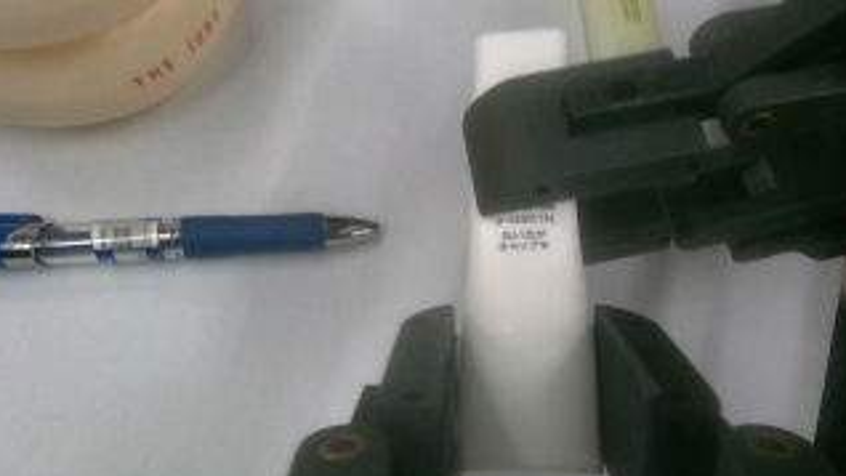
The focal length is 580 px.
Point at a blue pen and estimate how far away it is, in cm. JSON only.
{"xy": [174, 238], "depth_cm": 15.7}
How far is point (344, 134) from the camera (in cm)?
18.4
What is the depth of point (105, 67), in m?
0.144
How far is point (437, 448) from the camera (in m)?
0.073
